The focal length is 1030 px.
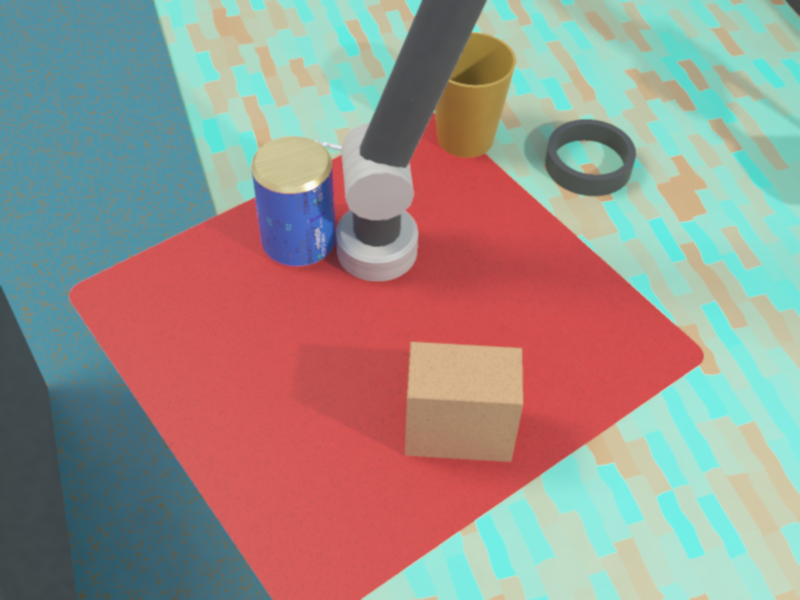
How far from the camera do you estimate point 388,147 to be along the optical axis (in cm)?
87.3

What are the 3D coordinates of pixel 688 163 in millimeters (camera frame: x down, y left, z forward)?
(-146, -309, 1097)

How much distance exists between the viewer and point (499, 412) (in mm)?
809

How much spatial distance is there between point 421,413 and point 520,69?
20.91 inches

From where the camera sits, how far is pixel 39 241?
201.5 cm

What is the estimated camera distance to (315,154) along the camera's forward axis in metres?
0.939

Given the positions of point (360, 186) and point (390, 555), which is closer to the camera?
point (390, 555)

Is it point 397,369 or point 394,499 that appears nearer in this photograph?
point 394,499

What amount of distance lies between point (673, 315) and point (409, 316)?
250mm

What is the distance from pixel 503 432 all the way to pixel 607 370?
0.149 metres

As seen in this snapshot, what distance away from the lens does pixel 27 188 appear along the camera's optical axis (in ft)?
6.900

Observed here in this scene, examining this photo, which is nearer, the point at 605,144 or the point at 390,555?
the point at 390,555

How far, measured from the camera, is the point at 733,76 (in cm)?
118.8

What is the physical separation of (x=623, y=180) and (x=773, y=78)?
271mm

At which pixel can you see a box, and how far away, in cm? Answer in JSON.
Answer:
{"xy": [463, 401], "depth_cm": 79.9}

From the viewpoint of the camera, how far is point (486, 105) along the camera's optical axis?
1.030 metres

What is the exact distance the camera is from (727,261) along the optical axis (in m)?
1.013

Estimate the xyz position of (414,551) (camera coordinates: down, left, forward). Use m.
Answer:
(0.201, -0.012, 0.818)
